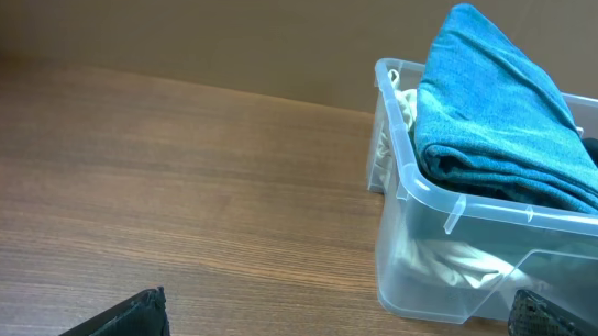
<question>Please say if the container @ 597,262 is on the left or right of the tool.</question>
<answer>Confirmed: right.</answer>
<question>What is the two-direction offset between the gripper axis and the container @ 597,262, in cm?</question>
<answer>You'd move 17.6 cm right and 8.3 cm down.</answer>
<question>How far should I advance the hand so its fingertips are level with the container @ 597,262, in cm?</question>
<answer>12.2 cm in the pointing direction.</answer>
